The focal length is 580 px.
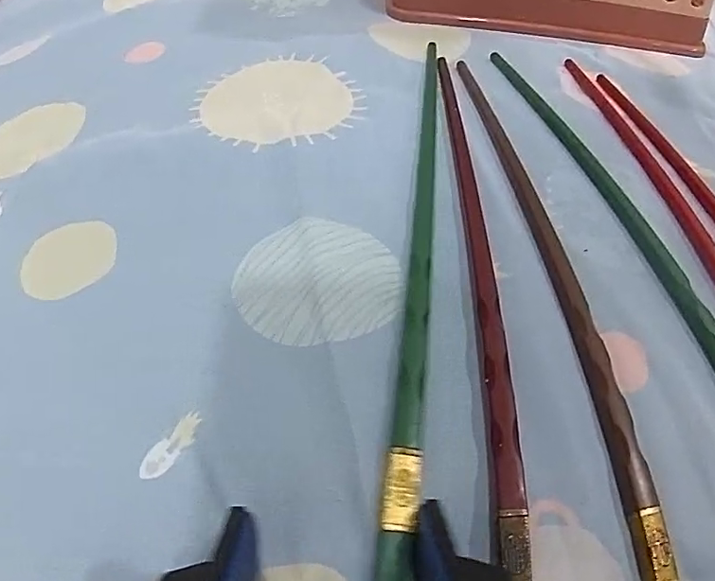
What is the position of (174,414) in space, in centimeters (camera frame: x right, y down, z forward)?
(-4.5, 3.0, 13.6)

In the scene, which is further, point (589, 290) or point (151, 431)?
point (589, 290)

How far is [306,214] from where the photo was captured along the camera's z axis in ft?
0.594

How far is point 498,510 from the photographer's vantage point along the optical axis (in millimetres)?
121

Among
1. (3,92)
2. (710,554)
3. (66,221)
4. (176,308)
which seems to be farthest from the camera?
(3,92)

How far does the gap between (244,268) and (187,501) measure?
71mm

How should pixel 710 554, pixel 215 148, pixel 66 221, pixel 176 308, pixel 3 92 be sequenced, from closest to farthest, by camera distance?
pixel 710 554, pixel 176 308, pixel 66 221, pixel 215 148, pixel 3 92

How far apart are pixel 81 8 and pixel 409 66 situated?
20.8 cm

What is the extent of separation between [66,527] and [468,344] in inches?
4.33

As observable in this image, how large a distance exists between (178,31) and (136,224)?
14.6 cm

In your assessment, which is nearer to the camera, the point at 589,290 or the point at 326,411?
the point at 326,411

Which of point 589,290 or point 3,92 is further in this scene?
point 3,92

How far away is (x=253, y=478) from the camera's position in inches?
4.94

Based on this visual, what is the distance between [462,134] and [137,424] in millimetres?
149

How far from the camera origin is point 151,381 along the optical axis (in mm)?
142

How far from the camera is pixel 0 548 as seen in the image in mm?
109

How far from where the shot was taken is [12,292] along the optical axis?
16.0 cm

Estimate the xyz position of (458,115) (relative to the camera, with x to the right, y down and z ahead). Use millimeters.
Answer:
(39, -68, 215)

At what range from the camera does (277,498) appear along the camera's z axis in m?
0.123

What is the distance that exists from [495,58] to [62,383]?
21.7cm

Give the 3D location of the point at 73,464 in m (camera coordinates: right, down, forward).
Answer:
(-0.069, 0.041, 0.125)

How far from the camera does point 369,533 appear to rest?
0.386 ft

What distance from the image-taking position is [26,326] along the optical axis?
15.2cm
